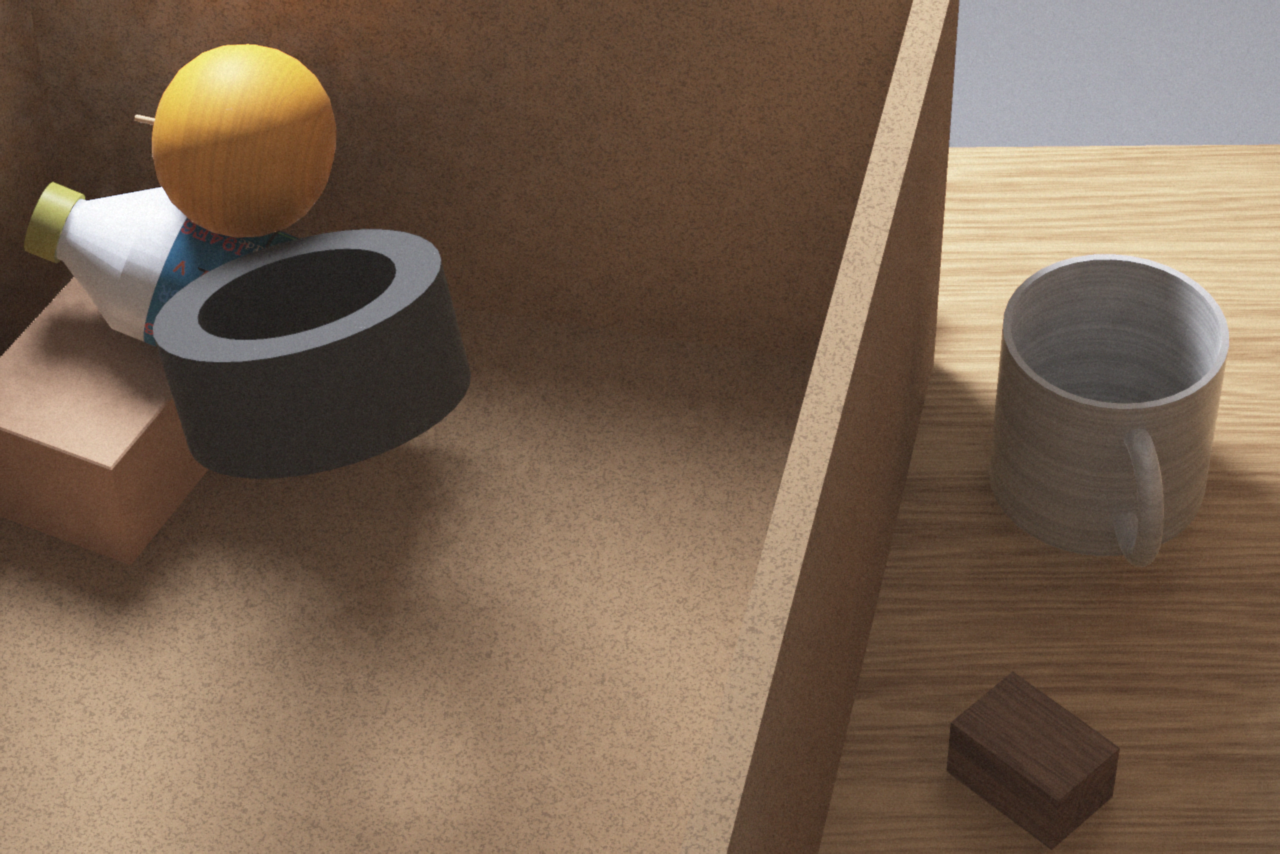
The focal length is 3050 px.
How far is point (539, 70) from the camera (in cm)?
123.8
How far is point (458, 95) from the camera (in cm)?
125.8
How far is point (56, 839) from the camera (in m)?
1.14
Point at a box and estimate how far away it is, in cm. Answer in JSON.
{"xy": [89, 432], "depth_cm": 121.3}
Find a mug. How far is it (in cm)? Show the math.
Pixel: (1105, 449)
Edges: (1079, 553), (1128, 256)
Size in pixels = √((1128 − 1079)² + (553 − 256)²) = 301 px
Actual size ≈ 12.2 cm
Distance = focal length × actual size ÷ size in pixels = 3050 × 12.2 ÷ 301 = 123.6 cm
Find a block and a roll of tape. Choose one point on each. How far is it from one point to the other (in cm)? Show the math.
Block: at (1032, 760), depth ≈ 112.8 cm
Roll of tape: at (320, 372), depth ≈ 109.0 cm
Gap across the image ≈ 29.6 cm
Depth gap = 112.8 − 109.0 = 3.8 cm
Total distance = √(gap across the image² + depth gap²) = √(29.6² + 3.8²) = 29.8 cm
